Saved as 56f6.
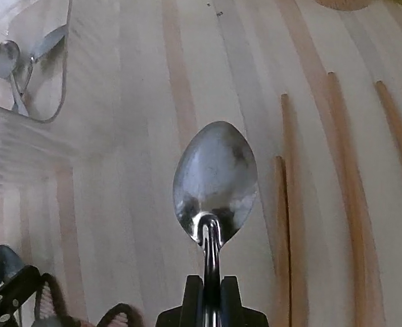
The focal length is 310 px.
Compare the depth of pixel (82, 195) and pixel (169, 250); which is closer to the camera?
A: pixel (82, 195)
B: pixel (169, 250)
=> B
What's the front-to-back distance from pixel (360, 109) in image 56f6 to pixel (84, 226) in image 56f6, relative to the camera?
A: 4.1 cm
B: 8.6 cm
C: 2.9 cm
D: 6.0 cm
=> C
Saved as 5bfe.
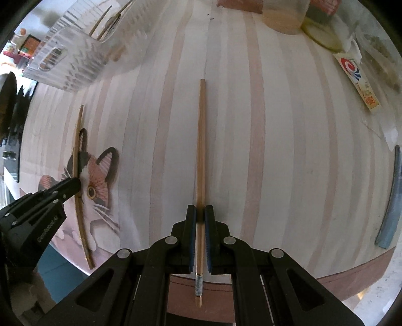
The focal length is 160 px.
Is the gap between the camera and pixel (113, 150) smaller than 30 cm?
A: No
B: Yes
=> B
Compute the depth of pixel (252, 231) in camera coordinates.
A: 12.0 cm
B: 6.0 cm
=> A
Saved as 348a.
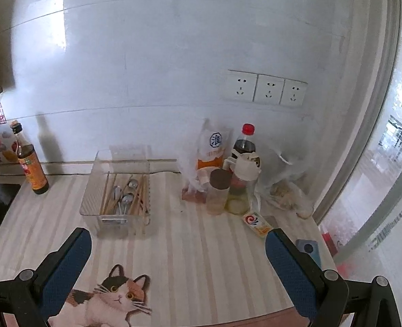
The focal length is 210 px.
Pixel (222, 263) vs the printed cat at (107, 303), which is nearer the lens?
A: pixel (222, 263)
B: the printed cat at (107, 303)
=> B
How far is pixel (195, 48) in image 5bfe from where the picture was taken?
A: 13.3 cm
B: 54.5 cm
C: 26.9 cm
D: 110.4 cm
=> A
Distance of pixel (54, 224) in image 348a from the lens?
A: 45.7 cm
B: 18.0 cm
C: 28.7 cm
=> A
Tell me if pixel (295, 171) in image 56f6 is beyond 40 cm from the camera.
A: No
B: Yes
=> A
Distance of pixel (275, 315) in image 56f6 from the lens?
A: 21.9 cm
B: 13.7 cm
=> B
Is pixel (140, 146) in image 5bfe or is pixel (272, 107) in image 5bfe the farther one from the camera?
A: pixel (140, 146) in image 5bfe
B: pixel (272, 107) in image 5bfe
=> A
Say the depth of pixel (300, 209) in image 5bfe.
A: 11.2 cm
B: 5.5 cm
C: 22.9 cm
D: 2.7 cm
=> A
